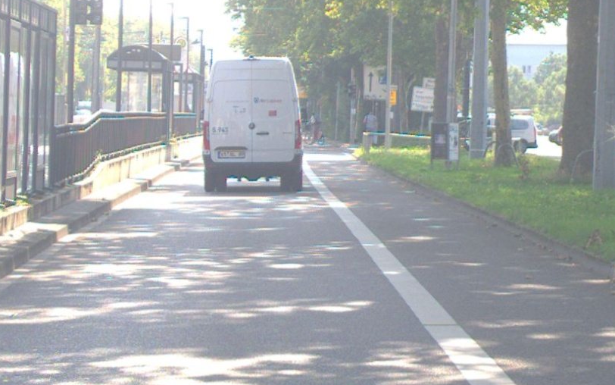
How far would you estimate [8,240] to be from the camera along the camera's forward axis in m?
26.0

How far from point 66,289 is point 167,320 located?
3214 millimetres

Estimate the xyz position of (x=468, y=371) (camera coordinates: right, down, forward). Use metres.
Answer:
(0.92, 1.01, 14.82)

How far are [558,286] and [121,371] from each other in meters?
7.50

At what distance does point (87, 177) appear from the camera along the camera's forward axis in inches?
1560

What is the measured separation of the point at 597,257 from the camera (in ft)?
85.1

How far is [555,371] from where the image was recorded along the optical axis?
1482 centimetres

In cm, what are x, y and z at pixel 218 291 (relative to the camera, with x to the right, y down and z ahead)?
(-73, 80, 2120)

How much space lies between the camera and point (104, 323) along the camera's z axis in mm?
18206

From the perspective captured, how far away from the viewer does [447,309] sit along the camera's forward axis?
19.2 m

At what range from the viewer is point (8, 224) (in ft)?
87.3

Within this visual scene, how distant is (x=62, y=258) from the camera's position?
2559 cm

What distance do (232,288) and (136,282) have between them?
44.0 inches

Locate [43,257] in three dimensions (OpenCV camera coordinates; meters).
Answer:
(-2.56, 0.62, 25.20)

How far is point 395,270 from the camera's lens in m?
24.2
